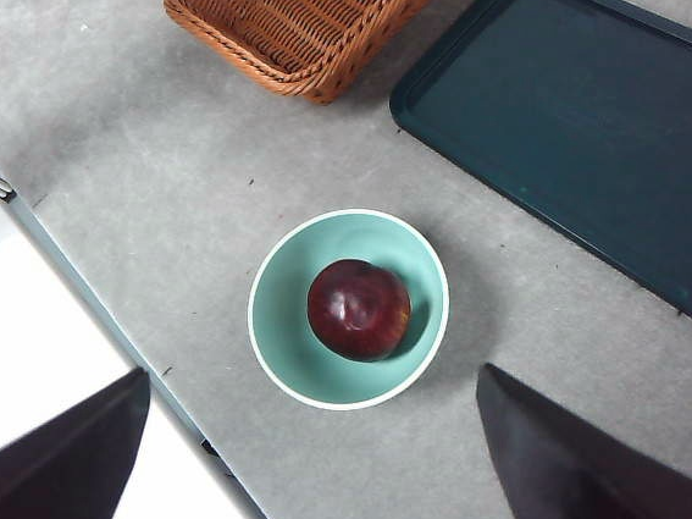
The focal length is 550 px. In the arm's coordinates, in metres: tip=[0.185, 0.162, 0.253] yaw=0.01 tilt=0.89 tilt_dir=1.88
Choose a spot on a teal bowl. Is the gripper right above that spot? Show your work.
Teal bowl: at (324, 380)
Going straight down, the gripper lands at: (449, 472)
Offset right in the picture ~ -0.066 m
Offset up in the picture ~ 0.051 m
Picture right, in the arm's axes = (cos(yaw), sin(yaw)) = (cos(0.01), sin(0.01)) = (1.000, 0.010)
Picture up, in the arm's axes = (-sin(yaw), cos(yaw)) = (-0.010, 1.000)
Move = offset right * picture right + offset up * picture up = -0.066 * (1.000, 0.010) + 0.051 * (-0.010, 1.000) = (-0.067, 0.050) m
New position = tip + move = (0.185, 0.162) + (-0.067, 0.050) = (0.118, 0.212) m
Length of the move = sqrt((-0.067)**2 + 0.050**2) = 0.084 m
Lined up (within 0.02 m)? 0.084 >= 0.02, so no
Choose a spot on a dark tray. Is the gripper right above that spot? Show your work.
Dark tray: at (554, 90)
Going straight down, the gripper lands at: (449, 472)
Offset right in the picture ~ 0.098 m
Offset up in the picture ~ 0.242 m
Picture right, in the arm's axes = (cos(yaw), sin(yaw)) = (cos(0.01), sin(0.01)) = (1.000, 0.010)
Picture up, in the arm's axes = (-sin(yaw), cos(yaw)) = (-0.010, 1.000)
Move = offset right * picture right + offset up * picture up = 0.098 * (1.000, 0.010) + 0.242 * (-0.010, 1.000) = (0.096, 0.243) m
New position = tip + move = (0.185, 0.162) + (0.096, 0.243) = (0.281, 0.405) m
Length of the move = sqrt(0.096**2 + 0.243**2) = 0.261 m
Lined up (within 0.02 m)? 0.261 >= 0.02, so no
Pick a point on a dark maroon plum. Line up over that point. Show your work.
Dark maroon plum: at (356, 301)
Going straight down, the gripper lands at: (449, 472)
Offset right in the picture ~ -0.034 m
Offset up in the picture ~ 0.086 m
Picture right, in the arm's axes = (cos(yaw), sin(yaw)) = (cos(0.01), sin(0.01)) = (1.000, 0.010)
Picture up, in the arm's axes = (-sin(yaw), cos(yaw)) = (-0.010, 1.000)
Move = offset right * picture right + offset up * picture up = -0.034 * (1.000, 0.010) + 0.086 * (-0.010, 1.000) = (-0.035, 0.086) m
New position = tip + move = (0.185, 0.162) + (-0.035, 0.086) = (0.150, 0.248) m
Length of the move = sqrt((-0.035)**2 + 0.086**2) = 0.093 m
Lined up before moving (within 0.02 m)? 0.093 >= 0.02, so no
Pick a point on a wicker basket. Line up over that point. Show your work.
Wicker basket: at (299, 23)
Going straight down, the gripper lands at: (449, 472)
Offset right in the picture ~ -0.085 m
Offset up in the picture ~ 0.359 m
Picture right, in the arm's axes = (cos(yaw), sin(yaw)) = (cos(0.01), sin(0.01)) = (1.000, 0.010)
Picture up, in the arm's axes = (-sin(yaw), cos(yaw)) = (-0.010, 1.000)
Move = offset right * picture right + offset up * picture up = -0.085 * (1.000, 0.010) + 0.359 * (-0.010, 1.000) = (-0.089, 0.358) m
New position = tip + move = (0.185, 0.162) + (-0.089, 0.358) = (0.096, 0.520) m
Length of the move = sqrt((-0.089)**2 + 0.358**2) = 0.369 m
Lined up before moving (within 0.02 m)? 0.369 >= 0.02, so no
